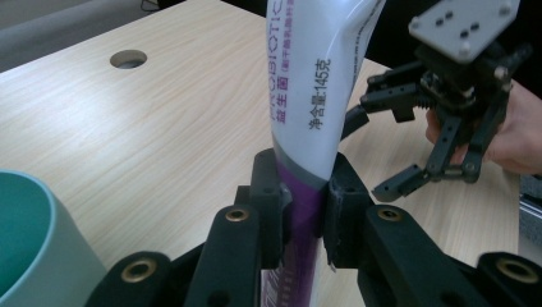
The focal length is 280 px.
Input: Could you estimate how far the white toothpaste tube located at (318, 70) is from the camera in meters? Answer in a sentence.
Output: It's roughly 0.070 m from the lens.
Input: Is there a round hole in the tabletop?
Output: Yes, there is.
Input: I'd like the distance from the camera to point (128, 12). I need it in meters. Tell me briefly.
Output: Roughly 1.727 m.
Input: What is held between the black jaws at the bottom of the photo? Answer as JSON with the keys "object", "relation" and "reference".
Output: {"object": "white and purple tube", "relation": "between", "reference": "black gripper jaws"}
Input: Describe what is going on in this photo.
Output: A black gripper is holding a white and purple tube upright over a light wood table. A teal container is at the lower left, and a hand is beside a second black gripper on the right.
Input: When you look at this picture and think about how far things are from the camera, which would you say is nearer, point (214, 151) or the teal cup located at (28, 236)? Answer in a sentence.
Output: The teal cup located at (28, 236) is nearer.
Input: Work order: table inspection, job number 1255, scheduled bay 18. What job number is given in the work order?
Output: The job number is 1255.
